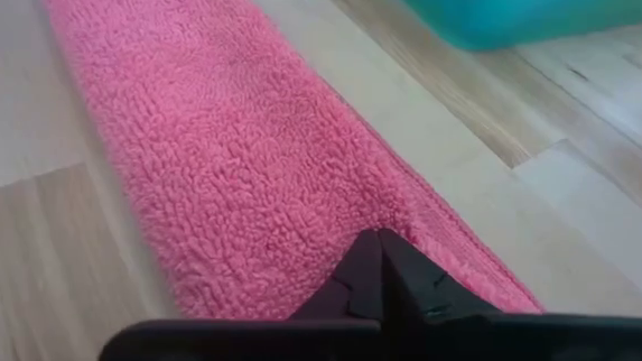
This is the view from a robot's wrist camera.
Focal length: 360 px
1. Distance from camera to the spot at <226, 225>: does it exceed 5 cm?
Yes
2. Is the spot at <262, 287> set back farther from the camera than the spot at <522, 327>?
Yes
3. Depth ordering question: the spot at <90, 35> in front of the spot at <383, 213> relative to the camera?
No
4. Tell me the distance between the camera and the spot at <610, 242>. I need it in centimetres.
12.3
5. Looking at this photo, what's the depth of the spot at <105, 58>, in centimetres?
13.7
